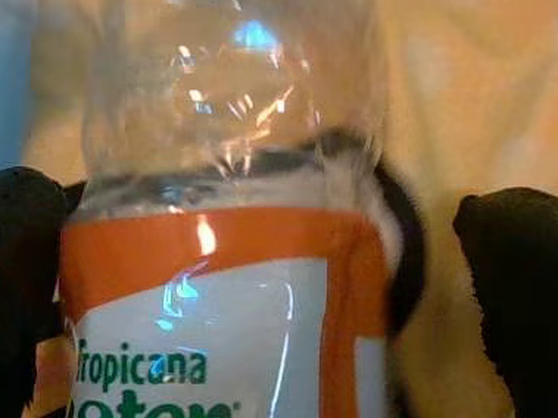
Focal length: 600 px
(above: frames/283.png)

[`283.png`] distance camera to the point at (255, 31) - 8.9 cm
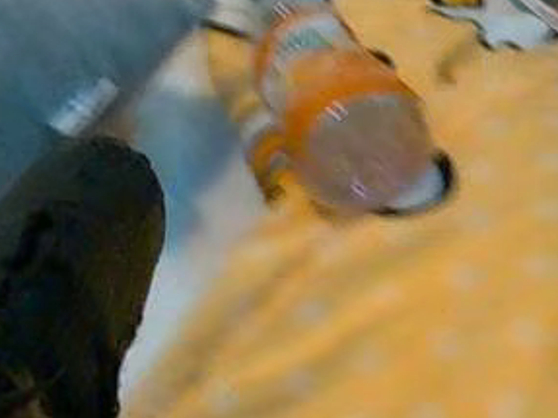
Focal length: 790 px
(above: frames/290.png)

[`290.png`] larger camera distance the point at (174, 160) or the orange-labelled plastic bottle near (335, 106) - the point at (174, 160)
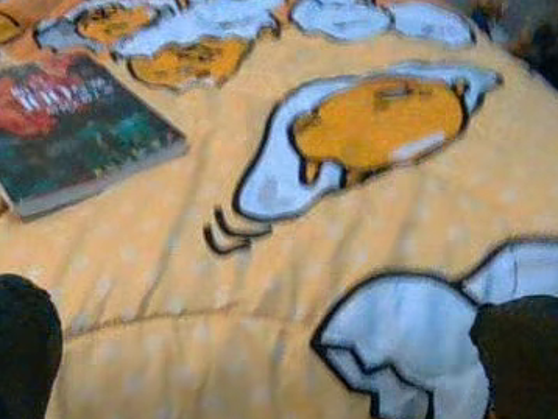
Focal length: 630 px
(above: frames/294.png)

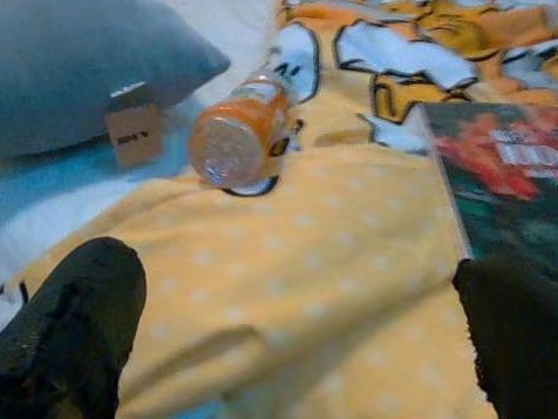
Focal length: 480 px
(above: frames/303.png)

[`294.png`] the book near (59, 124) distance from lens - 51.2 cm
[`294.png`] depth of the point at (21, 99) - 54.4 cm
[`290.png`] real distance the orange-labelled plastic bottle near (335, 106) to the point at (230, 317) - 9.1 cm
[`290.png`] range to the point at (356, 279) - 30.3 cm
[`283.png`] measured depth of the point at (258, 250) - 7.9 cm
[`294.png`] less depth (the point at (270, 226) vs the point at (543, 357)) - the point at (543, 357)
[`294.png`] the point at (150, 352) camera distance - 35.9 cm
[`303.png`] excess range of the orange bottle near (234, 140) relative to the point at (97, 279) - 23.5 cm
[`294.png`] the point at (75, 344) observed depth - 35.9 cm
